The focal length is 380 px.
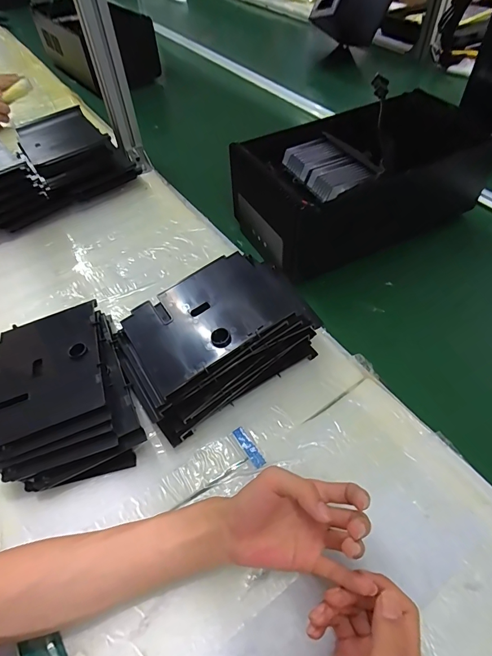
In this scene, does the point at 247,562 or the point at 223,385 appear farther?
the point at 223,385

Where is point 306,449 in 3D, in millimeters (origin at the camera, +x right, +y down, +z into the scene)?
(65, 131, 404)

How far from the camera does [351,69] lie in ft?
4.070

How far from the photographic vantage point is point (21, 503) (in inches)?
15.54

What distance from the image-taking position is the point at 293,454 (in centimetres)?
40.2

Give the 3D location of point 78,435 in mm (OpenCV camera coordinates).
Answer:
(-168, 109, 381)

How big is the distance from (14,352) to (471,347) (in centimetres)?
72.7

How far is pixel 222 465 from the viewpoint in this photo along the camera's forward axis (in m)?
0.401

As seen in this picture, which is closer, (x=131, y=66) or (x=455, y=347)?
(x=455, y=347)

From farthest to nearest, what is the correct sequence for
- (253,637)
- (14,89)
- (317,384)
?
(14,89)
(317,384)
(253,637)

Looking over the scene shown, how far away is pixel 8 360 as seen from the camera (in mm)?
443

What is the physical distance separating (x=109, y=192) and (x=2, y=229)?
0.189m

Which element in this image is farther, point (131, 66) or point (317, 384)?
point (131, 66)

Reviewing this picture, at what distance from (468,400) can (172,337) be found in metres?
0.571

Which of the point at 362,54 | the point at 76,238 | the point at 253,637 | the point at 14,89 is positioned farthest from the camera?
the point at 362,54

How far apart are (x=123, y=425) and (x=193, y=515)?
4.74 inches

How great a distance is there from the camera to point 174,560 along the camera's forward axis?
31.9 cm

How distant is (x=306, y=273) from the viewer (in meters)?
0.550

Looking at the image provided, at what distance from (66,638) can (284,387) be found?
0.307 metres

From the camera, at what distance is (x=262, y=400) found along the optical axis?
1.438 ft

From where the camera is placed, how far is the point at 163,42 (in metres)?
1.194

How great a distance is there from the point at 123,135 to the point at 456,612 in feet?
2.827

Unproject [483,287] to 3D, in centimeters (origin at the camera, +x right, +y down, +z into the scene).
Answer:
(41.8, -6.9, 67.7)
